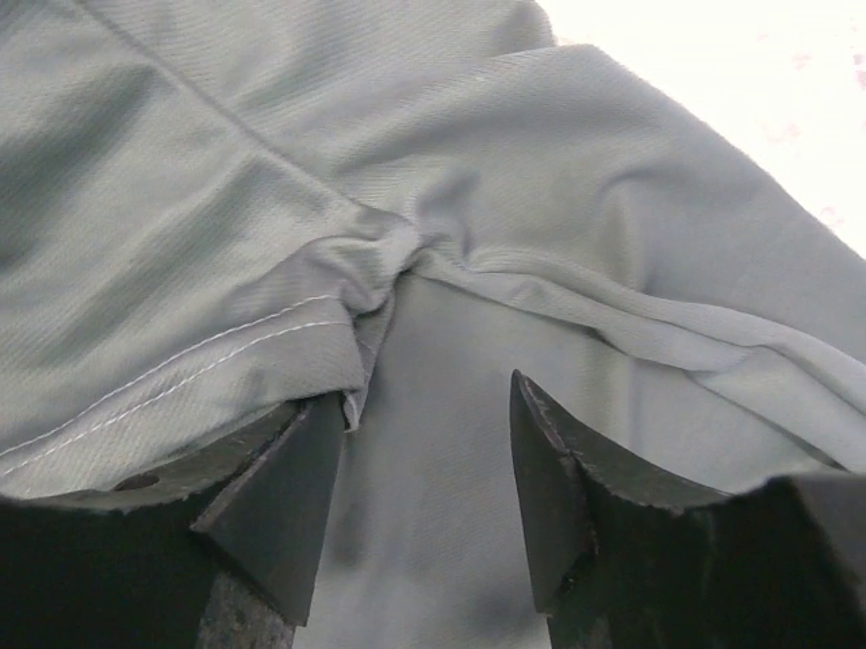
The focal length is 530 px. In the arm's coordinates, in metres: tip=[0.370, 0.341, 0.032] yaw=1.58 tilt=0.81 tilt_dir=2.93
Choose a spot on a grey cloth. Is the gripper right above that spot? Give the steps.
Grey cloth: at (230, 175)
Spot straight below the gripper: (415, 376)
Error right in the picture ≈ -0.052 m
Error up in the picture ≈ 0.058 m
Picture right, in the arm's axes = (cos(yaw), sin(yaw)) = (cos(1.58), sin(1.58)) = (-0.009, 1.000)
Picture up, in the arm's axes = (-sin(yaw), cos(yaw)) = (-1.000, -0.009)
Move = error right × picture right + error up × picture up = -0.052 × (-0.009, 1.000) + 0.058 × (-1.000, -0.009) = (-0.058, -0.053) m
Target = tip + move = (0.370, 0.341) + (-0.058, -0.053) = (0.312, 0.288) m
Length of the move = √((-0.058)² + (-0.053)²) = 0.079 m
Lined up (within 0.02 m)? 0.079 ≥ 0.02, so no
